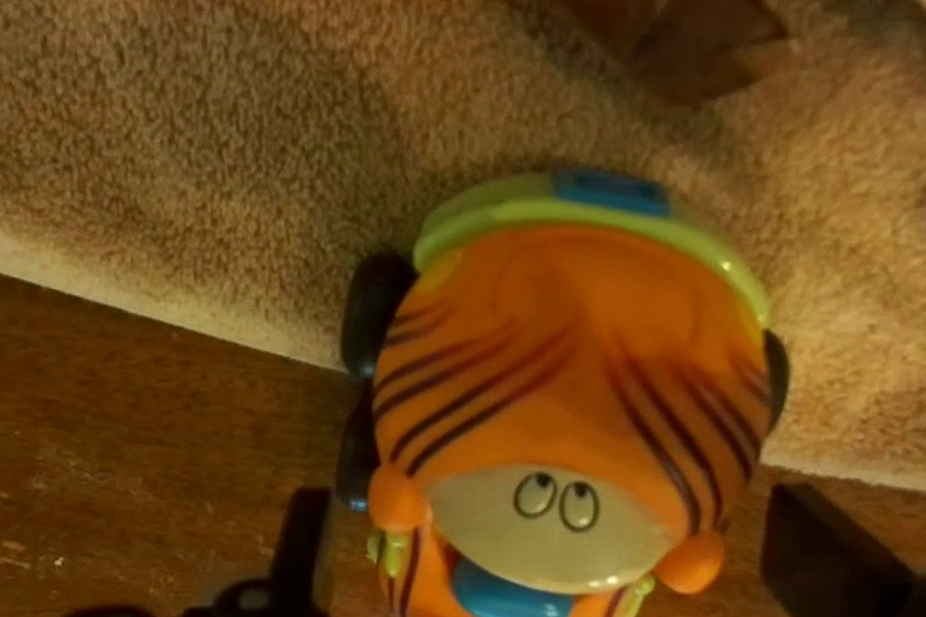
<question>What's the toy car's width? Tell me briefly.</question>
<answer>That'd be about 9.8 cm.</answer>
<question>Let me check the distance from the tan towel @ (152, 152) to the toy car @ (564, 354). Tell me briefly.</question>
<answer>~10.6 cm</answer>
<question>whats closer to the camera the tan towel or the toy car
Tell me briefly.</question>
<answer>The toy car sits closer.</answer>
